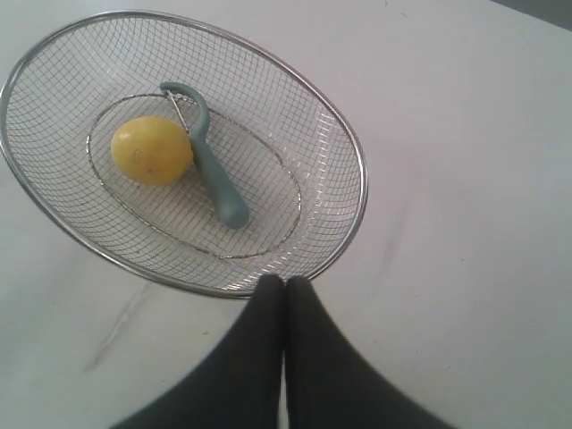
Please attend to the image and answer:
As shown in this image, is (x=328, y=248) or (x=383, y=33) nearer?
(x=328, y=248)

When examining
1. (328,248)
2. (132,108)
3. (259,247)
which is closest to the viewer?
(328,248)

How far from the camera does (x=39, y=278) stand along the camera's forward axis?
0.365 m

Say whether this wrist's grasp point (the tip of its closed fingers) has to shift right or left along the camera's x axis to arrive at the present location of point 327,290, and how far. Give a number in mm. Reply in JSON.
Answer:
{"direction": "right", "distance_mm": 34}

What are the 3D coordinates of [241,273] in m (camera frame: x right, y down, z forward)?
(-0.036, 0.064, 0.364)

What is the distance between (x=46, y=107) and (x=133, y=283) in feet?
0.565

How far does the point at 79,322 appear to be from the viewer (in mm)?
351

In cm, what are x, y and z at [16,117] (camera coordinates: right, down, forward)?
(-22.0, -6.4, 36.5)

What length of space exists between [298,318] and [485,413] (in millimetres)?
308

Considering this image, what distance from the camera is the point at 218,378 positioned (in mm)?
72

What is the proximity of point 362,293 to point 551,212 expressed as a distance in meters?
0.187

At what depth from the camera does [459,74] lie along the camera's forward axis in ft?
1.483

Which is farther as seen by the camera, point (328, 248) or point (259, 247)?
point (259, 247)

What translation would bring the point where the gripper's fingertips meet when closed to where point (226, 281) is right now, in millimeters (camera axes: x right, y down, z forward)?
(-47, 32, 221)

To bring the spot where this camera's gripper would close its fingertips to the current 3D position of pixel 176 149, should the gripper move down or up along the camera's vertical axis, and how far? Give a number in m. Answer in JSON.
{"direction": "up", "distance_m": 0.072}

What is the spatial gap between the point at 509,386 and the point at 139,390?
27.9cm

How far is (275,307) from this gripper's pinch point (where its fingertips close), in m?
0.023

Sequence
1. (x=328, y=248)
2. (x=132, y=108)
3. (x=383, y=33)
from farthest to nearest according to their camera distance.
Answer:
(x=383, y=33), (x=132, y=108), (x=328, y=248)

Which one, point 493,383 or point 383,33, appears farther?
point 383,33

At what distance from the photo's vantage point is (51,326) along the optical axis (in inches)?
13.77

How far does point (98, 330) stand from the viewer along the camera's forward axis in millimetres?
349

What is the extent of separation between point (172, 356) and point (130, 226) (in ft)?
0.368

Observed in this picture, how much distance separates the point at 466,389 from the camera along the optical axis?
0.336 m

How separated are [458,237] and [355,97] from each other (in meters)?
0.166

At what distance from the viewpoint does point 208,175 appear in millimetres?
381

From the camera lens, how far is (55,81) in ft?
1.275

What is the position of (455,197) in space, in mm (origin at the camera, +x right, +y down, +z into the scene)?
(153, 2, 398)
